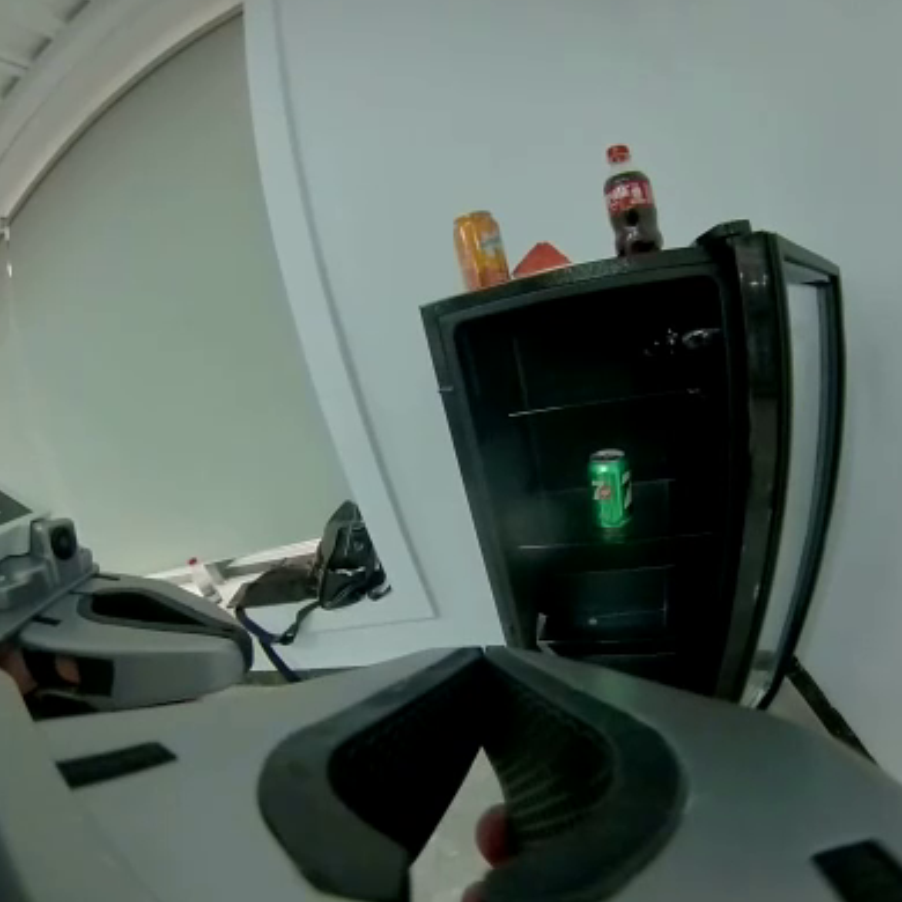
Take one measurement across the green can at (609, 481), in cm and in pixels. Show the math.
True size ≈ 12.5 cm
Opposite edges: (605, 449), (617, 527)
Size in the image = sqrt((617 - 605)^2 + (527 - 449)^2) = 79 px
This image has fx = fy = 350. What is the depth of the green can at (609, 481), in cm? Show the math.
Depth = focal length * true size / size in the image = 350 * 12.5 / 79 = 55.4 cm
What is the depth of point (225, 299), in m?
0.74
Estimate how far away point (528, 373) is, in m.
0.66
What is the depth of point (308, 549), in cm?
108.1
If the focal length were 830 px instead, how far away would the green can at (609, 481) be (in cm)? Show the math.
Depth = focal length * true size / size in the image = 830 * 12.5 / 79 = 131.3 cm
